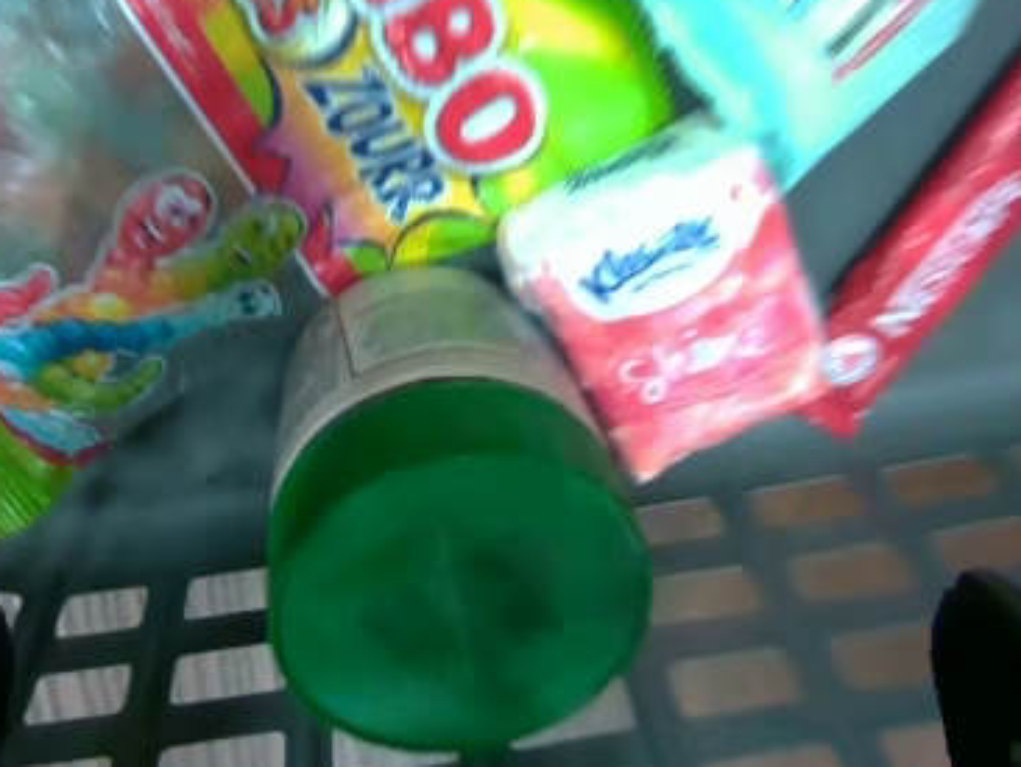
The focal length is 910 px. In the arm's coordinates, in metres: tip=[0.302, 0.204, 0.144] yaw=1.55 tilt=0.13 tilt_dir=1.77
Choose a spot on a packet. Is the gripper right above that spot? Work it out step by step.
Packet: at (651, 249)
Where the gripper would land: (409, 243)
Gap right in the picture ≈ 0.052 m
Gap up in the picture ≈ 0.000 m
Picture right, in the arm's axes = (cos(yaw), sin(yaw)) = (cos(1.55), sin(1.55)) = (0.021, 1.000)
Picture up, in the arm's axes = (-sin(yaw), cos(yaw)) = (-1.000, 0.021)
Move = gap right × picture right + gap up × picture up = 0.052 × (0.021, 1.000) + 0.000 × (-1.000, 0.021) = (0.001, 0.052) m
New position = tip + move = (0.302, 0.204) + (0.001, 0.052) = (0.303, 0.256) m
Distance to move = √(0.001² + 0.052²) = 0.052 m
Lined up (within 0.02 m)? 0.052 ≥ 0.02, so no
